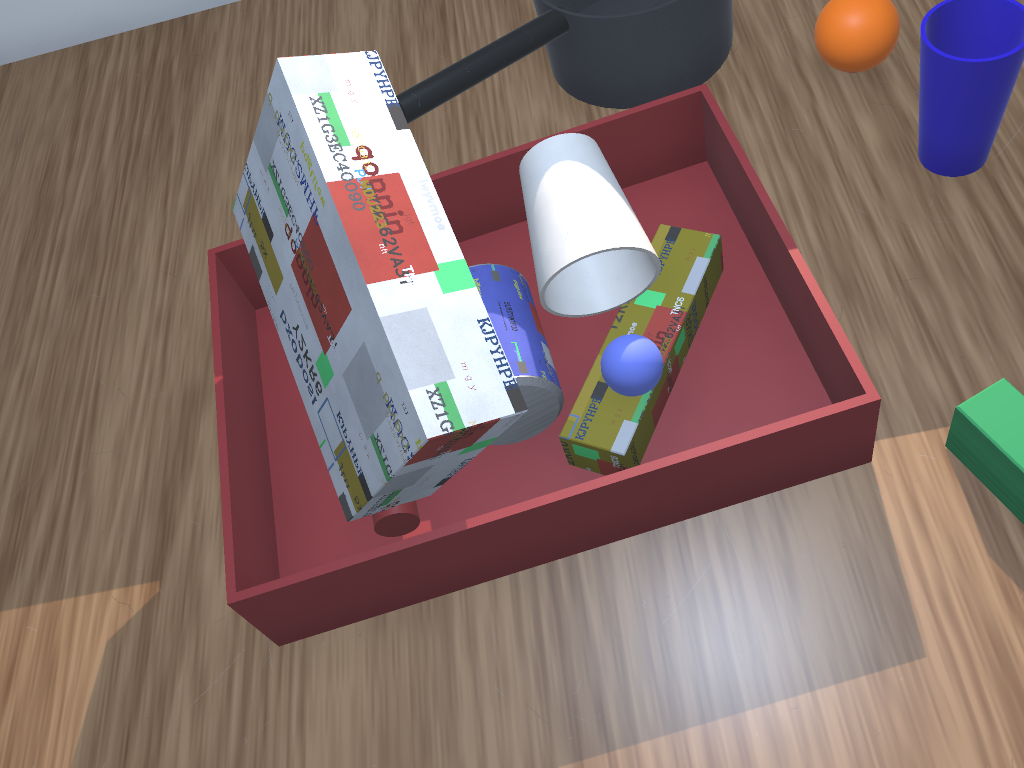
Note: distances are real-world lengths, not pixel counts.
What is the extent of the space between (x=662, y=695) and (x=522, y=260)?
0.356 metres

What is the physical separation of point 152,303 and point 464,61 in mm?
339

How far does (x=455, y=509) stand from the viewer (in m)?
0.672

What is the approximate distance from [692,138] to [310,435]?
37.3cm

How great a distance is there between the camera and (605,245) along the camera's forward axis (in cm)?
61.7

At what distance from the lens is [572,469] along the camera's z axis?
0.669 meters

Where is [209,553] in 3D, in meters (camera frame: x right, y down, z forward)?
(-0.214, 0.120, 0.700)

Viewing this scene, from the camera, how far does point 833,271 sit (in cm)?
71.4

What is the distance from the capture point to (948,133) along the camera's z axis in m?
0.702

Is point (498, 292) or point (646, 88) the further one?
point (646, 88)

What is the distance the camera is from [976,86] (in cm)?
65.8

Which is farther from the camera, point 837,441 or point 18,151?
point 18,151

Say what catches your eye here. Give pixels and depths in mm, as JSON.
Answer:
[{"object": "ball", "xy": [631, 365], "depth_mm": 613}]

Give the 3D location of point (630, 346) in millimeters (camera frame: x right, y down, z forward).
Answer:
(74, -23, 617)

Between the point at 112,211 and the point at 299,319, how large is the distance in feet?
1.411

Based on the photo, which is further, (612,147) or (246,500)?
(612,147)

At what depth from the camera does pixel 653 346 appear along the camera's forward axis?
62.3cm

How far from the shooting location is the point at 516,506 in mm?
581
